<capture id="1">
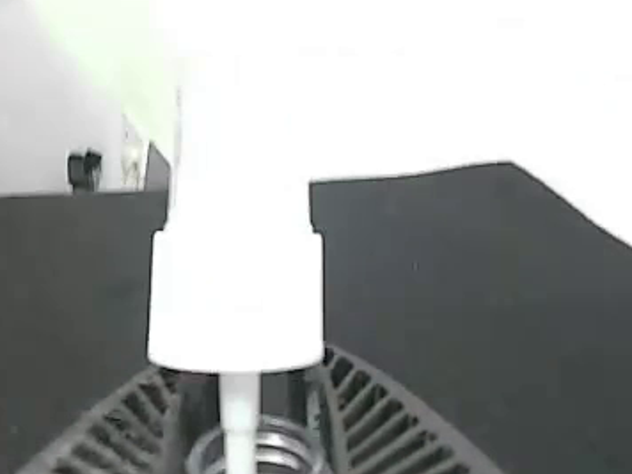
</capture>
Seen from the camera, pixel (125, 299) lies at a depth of 33 cm.
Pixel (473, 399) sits 32 cm from the camera.
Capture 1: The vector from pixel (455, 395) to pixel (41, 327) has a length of 17 cm.
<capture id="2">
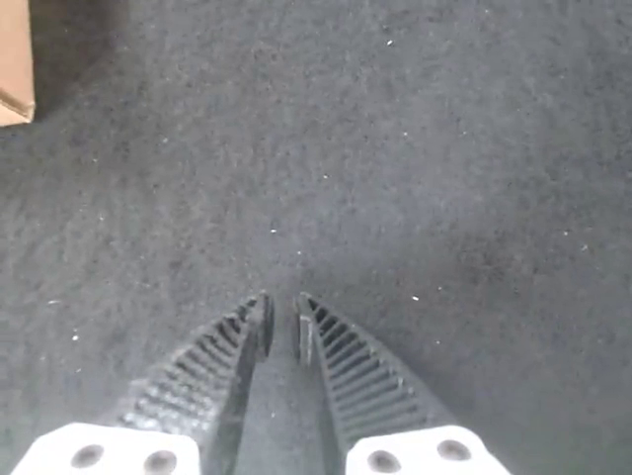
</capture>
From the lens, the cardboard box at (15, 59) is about 15 cm away.
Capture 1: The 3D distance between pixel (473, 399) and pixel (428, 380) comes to 2 cm.
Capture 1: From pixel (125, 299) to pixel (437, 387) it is 13 cm.
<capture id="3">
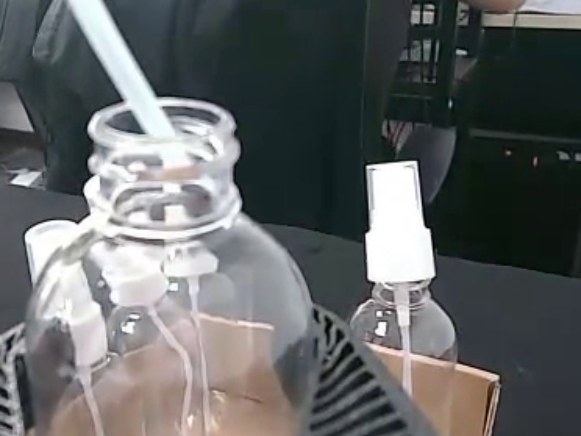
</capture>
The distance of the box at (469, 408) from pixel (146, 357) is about 23 cm.
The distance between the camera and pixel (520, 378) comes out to 37 cm.
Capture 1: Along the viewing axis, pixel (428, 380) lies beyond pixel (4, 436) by 6 cm.
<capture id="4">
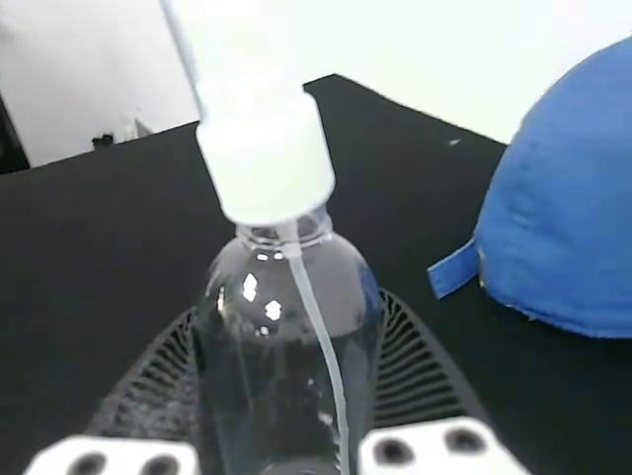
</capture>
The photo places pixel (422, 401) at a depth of 9 cm.
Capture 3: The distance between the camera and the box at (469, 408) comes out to 30 cm.
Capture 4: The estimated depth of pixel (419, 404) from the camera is 9 cm.
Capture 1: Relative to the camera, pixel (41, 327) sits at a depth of 31 cm.
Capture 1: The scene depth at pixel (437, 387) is 33 cm.
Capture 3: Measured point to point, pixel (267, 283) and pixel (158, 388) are 2 cm apart.
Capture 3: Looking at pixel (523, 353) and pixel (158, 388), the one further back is pixel (523, 353).
